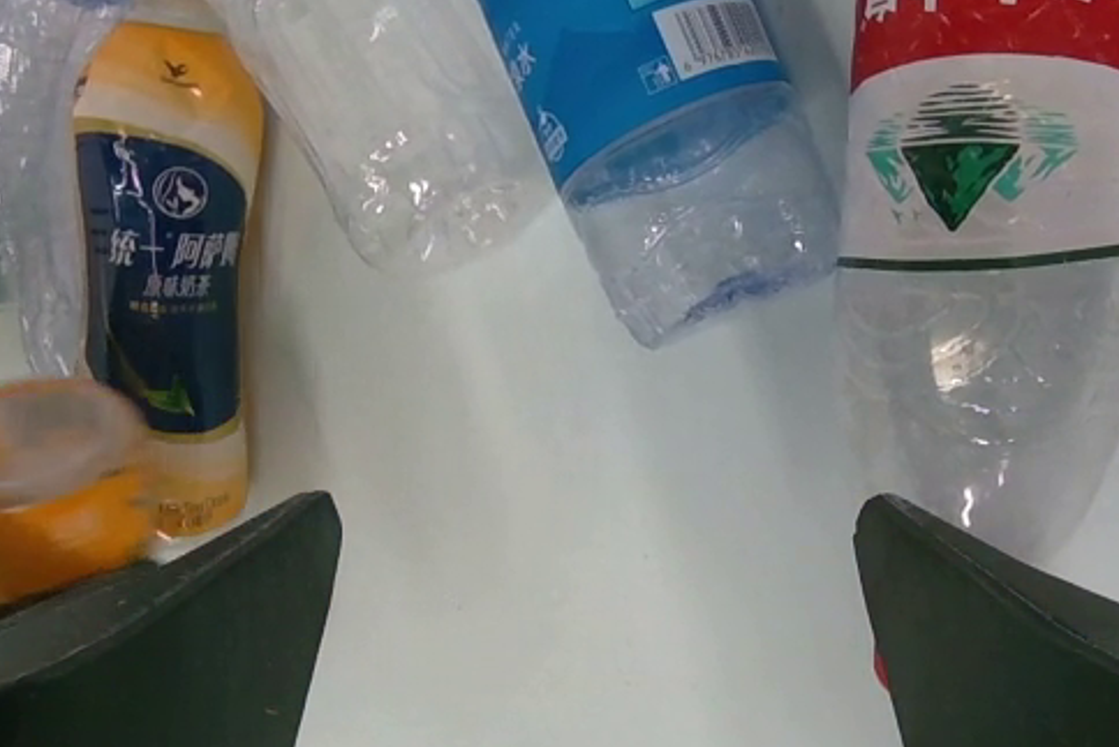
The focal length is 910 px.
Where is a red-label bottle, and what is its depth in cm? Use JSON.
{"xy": [997, 144], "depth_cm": 16.2}
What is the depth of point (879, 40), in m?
0.176
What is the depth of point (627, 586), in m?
0.299
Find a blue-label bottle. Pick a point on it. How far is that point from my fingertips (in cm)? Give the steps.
Where the fingertips would meet: at (595, 506), depth ≈ 14.9 cm
Blue-label bottle: at (639, 52), depth ≈ 19.8 cm
Ahead = object depth - fingertip depth = 19.8 - 14.9 = 4.9 cm
Right of the fingertips ≈ 0.9 cm
Down from the fingertips ≈ -9.4 cm
Straight-line distance = sqrt(ahead^2 + right^2 + down^2) = sqrt(4.9^2 + 0.9^2 + (-9.4)^2) = 10.6 cm
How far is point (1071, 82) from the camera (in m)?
0.158
